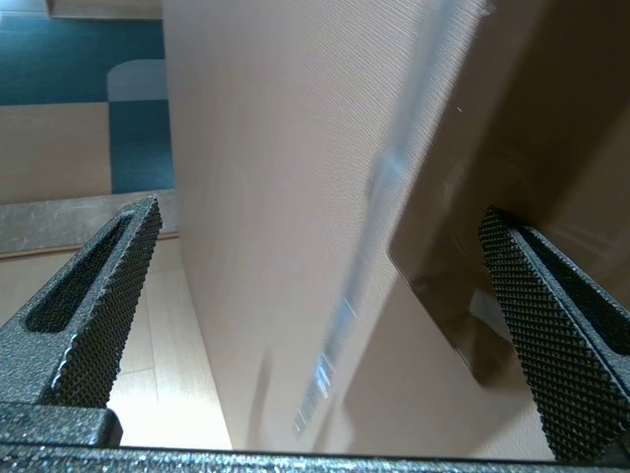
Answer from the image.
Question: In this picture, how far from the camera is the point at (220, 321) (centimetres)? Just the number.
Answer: 76.4

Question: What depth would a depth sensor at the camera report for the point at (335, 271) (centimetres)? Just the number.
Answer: 29.0

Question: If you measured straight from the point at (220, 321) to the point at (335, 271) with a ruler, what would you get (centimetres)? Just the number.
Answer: 52.6

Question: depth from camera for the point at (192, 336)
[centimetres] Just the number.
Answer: 109.3

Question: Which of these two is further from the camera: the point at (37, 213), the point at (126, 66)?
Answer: point at (126, 66)

